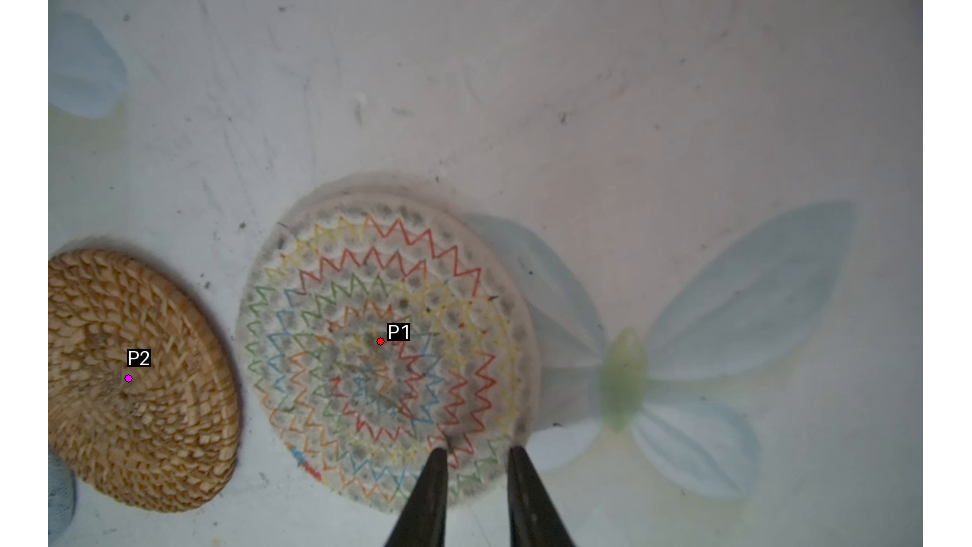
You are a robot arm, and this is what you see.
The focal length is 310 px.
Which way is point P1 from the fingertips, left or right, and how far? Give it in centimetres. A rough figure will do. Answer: Left 3 centimetres.
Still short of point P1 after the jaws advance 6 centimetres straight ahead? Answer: No.
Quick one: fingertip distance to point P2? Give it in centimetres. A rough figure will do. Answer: ~14 centimetres.
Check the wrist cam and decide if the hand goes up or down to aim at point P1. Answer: Up.
